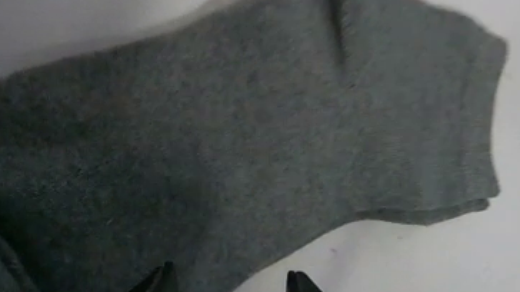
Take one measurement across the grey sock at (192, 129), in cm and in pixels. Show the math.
Real size ≈ 8.2 cm
Edge pixels: (156, 37), (250, 274)
Size in the image = √((250 − 156)² + (274 − 37)²) = 255 px
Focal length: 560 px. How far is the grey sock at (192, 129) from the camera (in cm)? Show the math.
Depth = focal length × real size / size in the image = 560 × 8.2 / 255 = 18.0 cm
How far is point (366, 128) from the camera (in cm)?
20.4
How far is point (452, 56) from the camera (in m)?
0.233
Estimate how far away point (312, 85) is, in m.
0.188
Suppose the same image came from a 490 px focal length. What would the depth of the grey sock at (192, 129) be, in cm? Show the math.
Depth = focal length × real size / size in the image = 490 × 8.2 / 255 = 15.8 cm
